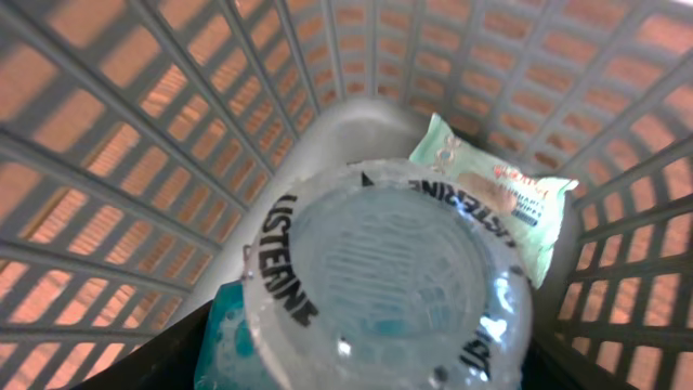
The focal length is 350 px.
How long would a straight line from pixel (x=336, y=34) to pixel (x=339, y=118) be? (Unit: cm)
=> 7.9
At what distance from the camera does pixel (x=223, y=321) appear? (Unit: cm)
=> 7.7
How far apart, point to point, are pixel (x=223, y=321) and pixel (x=205, y=16)? (Unit: cm)
=> 15.3
For this image, determine the depth of pixel (x=436, y=148). (Unit: cm)
=> 26.9
At what distance from the camera does pixel (x=336, y=34) appear? (Unit: cm)
=> 24.3
